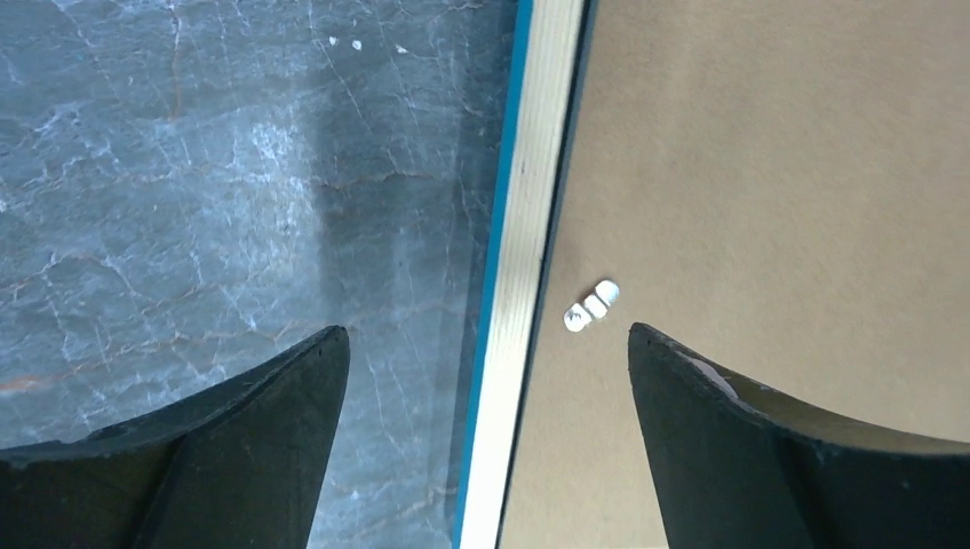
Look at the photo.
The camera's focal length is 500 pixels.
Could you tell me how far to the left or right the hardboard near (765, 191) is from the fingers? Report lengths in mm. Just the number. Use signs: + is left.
-101
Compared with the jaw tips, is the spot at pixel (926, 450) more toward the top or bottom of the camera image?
bottom
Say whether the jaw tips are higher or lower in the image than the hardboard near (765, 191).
lower
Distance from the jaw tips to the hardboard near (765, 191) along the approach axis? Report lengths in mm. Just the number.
56
